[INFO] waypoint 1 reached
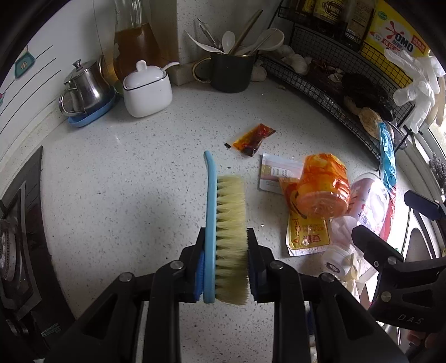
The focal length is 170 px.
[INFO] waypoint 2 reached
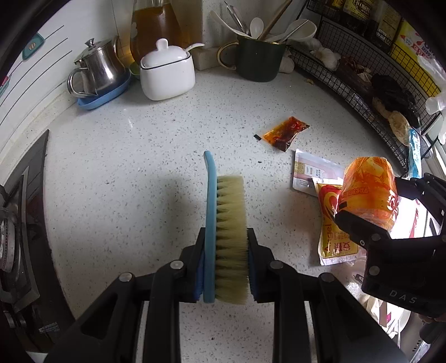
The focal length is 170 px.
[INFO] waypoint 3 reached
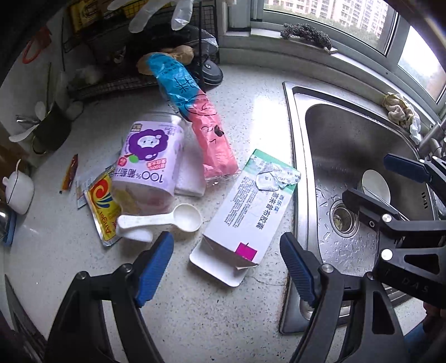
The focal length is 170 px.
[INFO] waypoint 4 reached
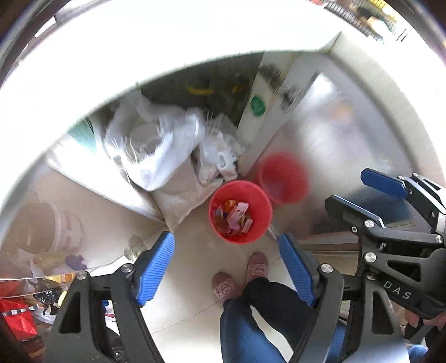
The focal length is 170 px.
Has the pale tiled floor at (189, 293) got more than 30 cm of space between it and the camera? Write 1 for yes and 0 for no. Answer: 1
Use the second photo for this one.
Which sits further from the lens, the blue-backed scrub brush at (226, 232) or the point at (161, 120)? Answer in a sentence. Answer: In terms of distance to the camera, between the point at (161, 120) and the blue-backed scrub brush at (226, 232) the larger belongs to the point at (161, 120).
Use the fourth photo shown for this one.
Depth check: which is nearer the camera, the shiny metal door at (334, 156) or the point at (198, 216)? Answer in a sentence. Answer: Of the shiny metal door at (334, 156) and the point at (198, 216), the lower depth value goes to the shiny metal door at (334, 156).
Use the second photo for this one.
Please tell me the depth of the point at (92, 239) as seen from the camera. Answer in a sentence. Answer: From the lens, the point at (92, 239) is about 13.7 cm away.
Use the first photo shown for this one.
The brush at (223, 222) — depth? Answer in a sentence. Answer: The distance between the lens and the brush at (223, 222) is 9.8 cm.
